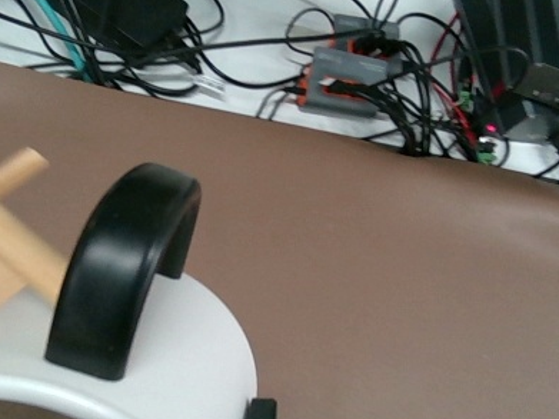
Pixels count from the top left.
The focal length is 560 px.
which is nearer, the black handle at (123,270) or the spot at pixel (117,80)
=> the black handle at (123,270)
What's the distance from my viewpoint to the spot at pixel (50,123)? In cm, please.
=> approx. 49.5 centimeters
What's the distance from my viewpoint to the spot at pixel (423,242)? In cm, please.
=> approx. 60.8 centimeters
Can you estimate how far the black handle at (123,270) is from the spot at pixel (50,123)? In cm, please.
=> approx. 44.2 centimeters
